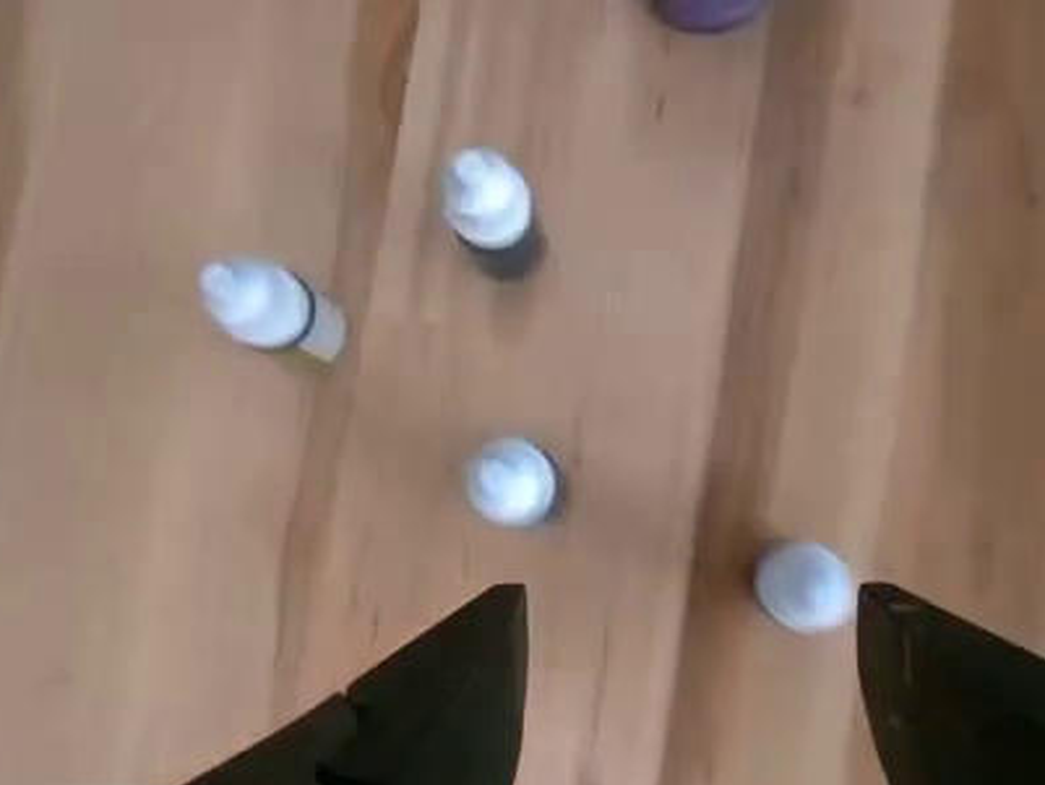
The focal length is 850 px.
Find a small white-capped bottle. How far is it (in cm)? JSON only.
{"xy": [269, 311], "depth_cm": 17.2}
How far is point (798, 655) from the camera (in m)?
0.202
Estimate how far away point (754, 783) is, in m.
0.200
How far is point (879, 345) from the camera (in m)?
0.204
